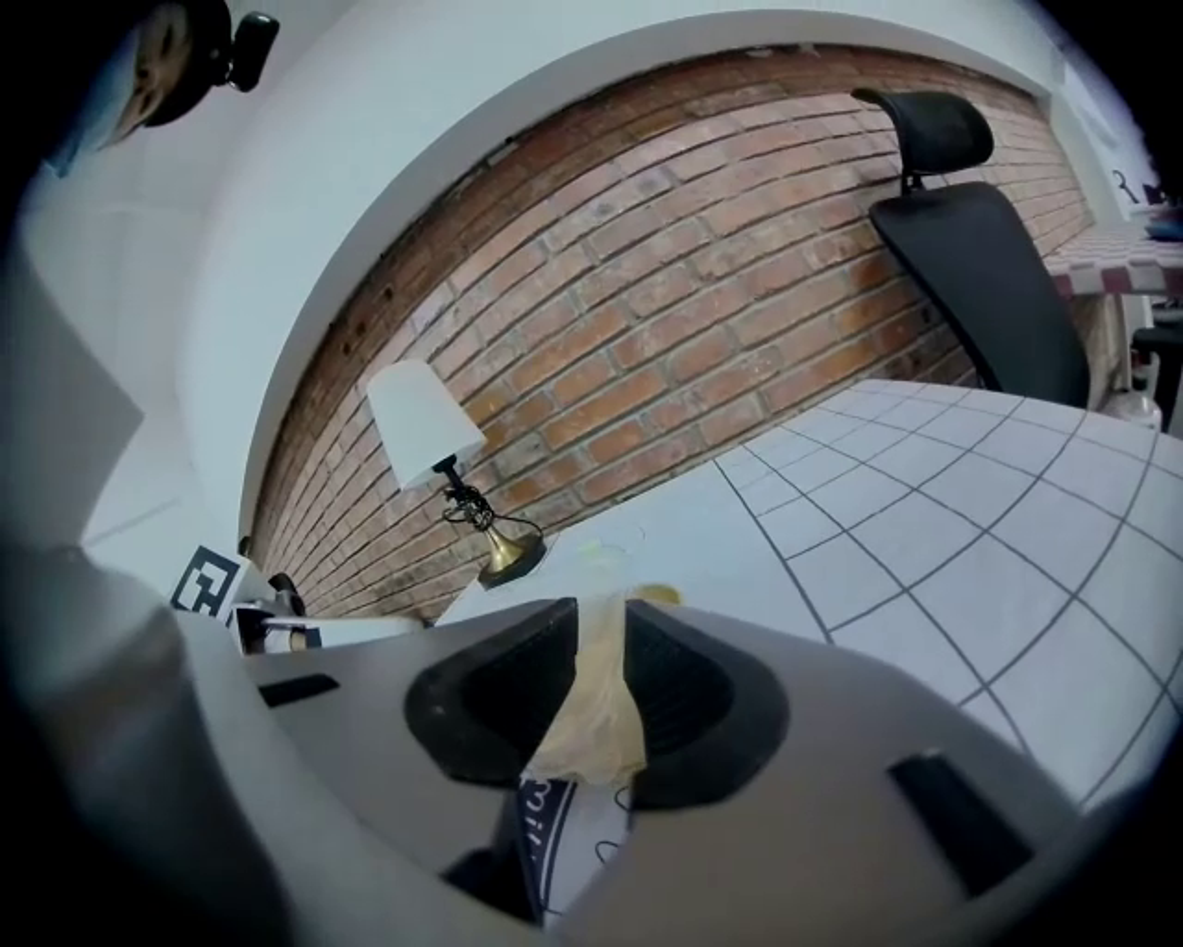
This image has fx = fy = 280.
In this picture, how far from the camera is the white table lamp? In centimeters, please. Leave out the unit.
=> 36.1
